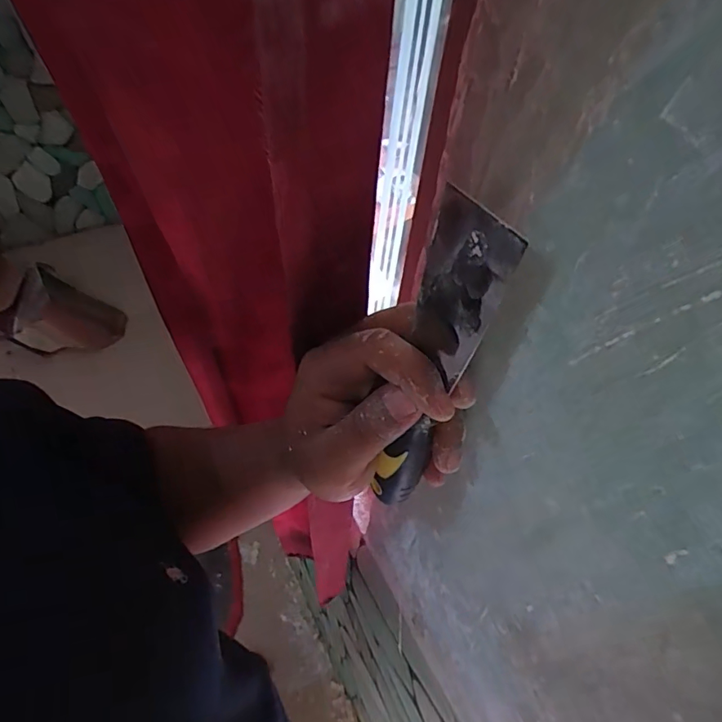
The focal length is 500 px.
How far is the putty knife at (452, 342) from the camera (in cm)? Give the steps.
Edge pixels: (470, 196), (390, 505)
Real size across the view ≈ 14.2 cm
Size in the image = √((470 − 390)² + (505 − 196)²) = 319 px
Depth = focal length × real size ÷ size in the image = 500 × 14.2 ÷ 319 = 22.3 cm
